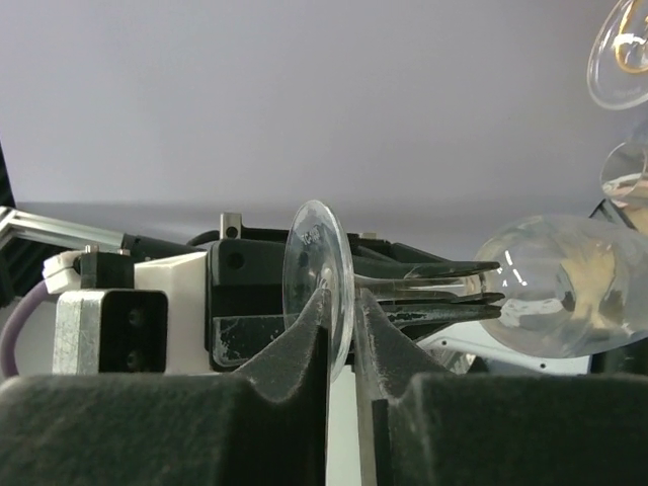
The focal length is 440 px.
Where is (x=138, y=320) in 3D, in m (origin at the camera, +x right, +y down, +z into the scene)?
(-0.080, 0.034, 0.194)

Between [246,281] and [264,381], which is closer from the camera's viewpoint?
[264,381]

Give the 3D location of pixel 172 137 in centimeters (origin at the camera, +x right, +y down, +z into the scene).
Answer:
(-22.0, -15.4, 65.7)

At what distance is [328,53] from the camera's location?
562 mm

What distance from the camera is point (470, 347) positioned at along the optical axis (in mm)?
486

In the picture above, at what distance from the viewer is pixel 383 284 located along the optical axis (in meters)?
0.18

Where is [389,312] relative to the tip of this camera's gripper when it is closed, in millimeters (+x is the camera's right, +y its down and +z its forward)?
(21, 11, 33)

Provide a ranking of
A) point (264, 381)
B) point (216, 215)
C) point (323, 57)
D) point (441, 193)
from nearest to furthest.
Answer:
point (264, 381) < point (323, 57) < point (441, 193) < point (216, 215)

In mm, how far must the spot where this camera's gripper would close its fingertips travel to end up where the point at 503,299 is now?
72

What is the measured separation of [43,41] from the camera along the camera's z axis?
1.907 ft

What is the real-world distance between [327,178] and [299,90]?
0.14 metres

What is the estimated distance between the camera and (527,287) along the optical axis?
0.579 feet

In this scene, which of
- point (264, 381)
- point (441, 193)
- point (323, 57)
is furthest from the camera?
point (441, 193)

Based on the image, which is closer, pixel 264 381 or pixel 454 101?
pixel 264 381

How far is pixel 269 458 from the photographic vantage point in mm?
43

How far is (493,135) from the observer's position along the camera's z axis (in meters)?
0.61

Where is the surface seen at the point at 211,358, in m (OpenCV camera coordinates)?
(-0.052, 0.054, 0.206)

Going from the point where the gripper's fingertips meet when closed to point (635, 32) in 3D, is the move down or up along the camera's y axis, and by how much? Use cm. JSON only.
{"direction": "up", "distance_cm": 12.6}

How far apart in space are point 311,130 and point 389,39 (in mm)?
160

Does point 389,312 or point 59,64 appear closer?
point 389,312

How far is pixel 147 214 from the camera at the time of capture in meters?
0.75

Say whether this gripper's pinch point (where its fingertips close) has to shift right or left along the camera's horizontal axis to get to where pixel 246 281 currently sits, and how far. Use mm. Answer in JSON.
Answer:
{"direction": "left", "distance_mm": 41}

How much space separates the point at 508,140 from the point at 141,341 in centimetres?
57.8

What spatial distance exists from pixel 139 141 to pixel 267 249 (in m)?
0.55

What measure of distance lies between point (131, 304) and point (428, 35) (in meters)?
0.49

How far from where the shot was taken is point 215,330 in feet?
0.64

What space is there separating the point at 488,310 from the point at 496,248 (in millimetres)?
30
